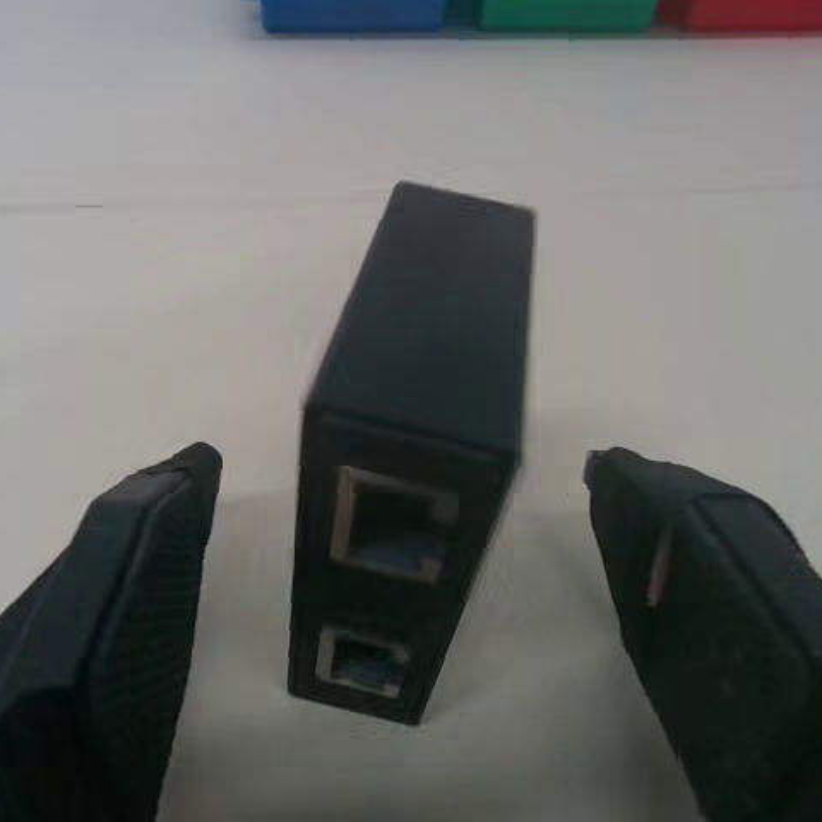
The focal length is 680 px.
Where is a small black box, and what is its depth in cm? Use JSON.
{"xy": [422, 446], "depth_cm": 6.4}
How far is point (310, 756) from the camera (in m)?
0.089
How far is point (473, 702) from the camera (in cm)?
9.2
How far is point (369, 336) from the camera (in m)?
0.072
